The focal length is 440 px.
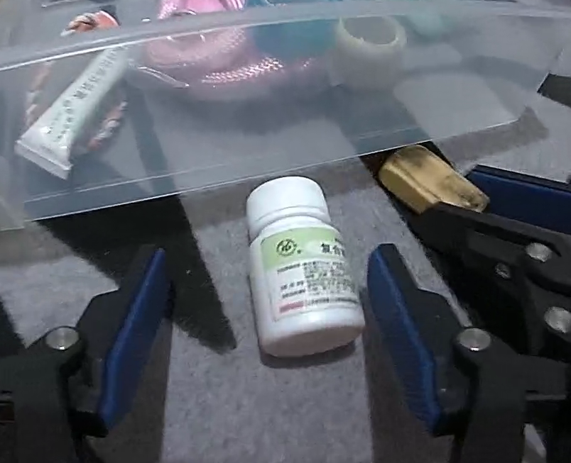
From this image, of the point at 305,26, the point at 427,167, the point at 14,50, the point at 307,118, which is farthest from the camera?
the point at 427,167

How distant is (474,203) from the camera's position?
0.508ft

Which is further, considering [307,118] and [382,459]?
[307,118]

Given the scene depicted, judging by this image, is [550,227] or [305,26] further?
[550,227]

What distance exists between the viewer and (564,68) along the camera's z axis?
233 millimetres

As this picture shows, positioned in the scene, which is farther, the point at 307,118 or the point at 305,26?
the point at 307,118

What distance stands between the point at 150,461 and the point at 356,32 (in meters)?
0.133

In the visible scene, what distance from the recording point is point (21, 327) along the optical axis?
4.66 inches

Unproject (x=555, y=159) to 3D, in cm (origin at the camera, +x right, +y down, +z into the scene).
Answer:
(13.8, -3.0, 19.0)

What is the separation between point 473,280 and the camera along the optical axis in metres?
0.148

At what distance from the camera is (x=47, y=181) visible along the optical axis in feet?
0.392

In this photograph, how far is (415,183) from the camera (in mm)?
155

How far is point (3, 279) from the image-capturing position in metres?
0.124

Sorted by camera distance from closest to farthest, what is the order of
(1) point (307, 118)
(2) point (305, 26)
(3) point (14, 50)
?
(3) point (14, 50) < (2) point (305, 26) < (1) point (307, 118)

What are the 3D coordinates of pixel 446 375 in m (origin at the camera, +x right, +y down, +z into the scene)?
(0.030, 0.029, 0.077)

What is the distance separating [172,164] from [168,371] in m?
0.065

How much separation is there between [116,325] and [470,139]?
0.557 ft

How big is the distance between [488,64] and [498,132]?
0.056 m

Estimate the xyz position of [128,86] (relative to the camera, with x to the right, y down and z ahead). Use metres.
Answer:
(-0.039, -0.035, 0.099)

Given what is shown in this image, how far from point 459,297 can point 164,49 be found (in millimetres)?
123

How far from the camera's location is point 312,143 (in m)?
0.151

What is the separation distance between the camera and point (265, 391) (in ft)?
0.403

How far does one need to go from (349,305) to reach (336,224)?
4.9 centimetres
